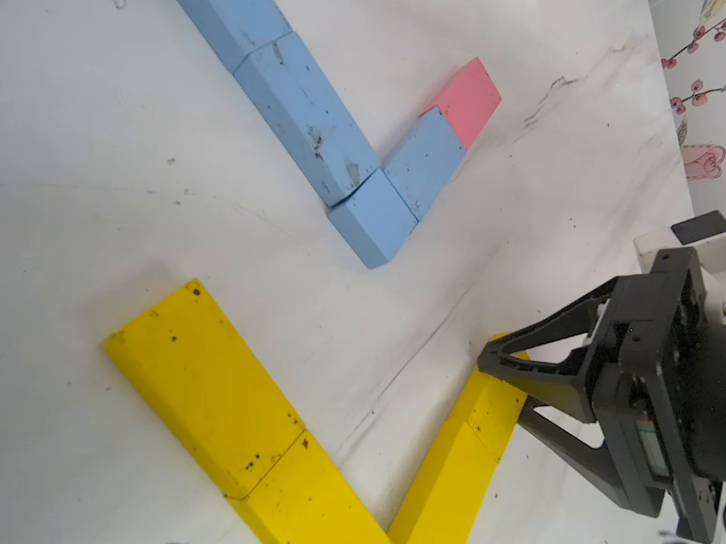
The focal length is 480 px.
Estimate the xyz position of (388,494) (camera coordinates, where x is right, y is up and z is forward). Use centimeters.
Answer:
(1.2, -8.9, 20.0)

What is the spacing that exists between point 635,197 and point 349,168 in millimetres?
357

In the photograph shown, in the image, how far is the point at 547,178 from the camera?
34.0cm

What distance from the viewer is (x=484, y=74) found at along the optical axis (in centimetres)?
28.9

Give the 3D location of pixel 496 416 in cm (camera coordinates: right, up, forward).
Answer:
(6.7, -6.7, 22.9)

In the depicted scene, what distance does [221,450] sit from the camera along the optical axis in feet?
0.496

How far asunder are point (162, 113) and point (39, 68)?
3.4cm

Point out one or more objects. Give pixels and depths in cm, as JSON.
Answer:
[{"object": "pink brick", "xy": [468, 94], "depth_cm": 27.3}]

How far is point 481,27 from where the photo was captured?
325 millimetres

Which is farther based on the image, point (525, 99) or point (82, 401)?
point (525, 99)

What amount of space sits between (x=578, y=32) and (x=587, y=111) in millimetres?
77

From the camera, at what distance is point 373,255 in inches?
8.40

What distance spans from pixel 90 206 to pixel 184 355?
2.05 inches

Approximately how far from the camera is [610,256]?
0.377 metres

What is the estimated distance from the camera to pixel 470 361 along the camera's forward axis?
0.814ft

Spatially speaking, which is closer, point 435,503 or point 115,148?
point 115,148

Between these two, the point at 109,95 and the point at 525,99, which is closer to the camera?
the point at 109,95

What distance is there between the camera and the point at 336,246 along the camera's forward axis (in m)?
0.213
